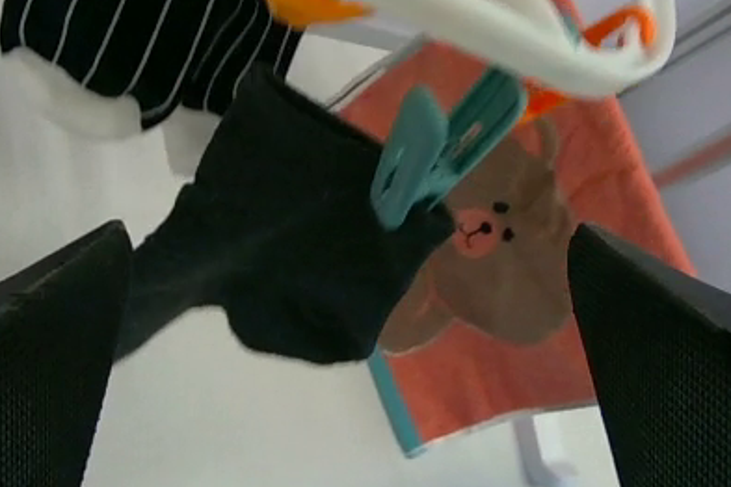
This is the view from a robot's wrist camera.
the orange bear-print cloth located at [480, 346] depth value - 49.8 cm
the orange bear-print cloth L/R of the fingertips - right
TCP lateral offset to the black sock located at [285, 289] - left: 2.1 cm
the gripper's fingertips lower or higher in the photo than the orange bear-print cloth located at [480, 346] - higher
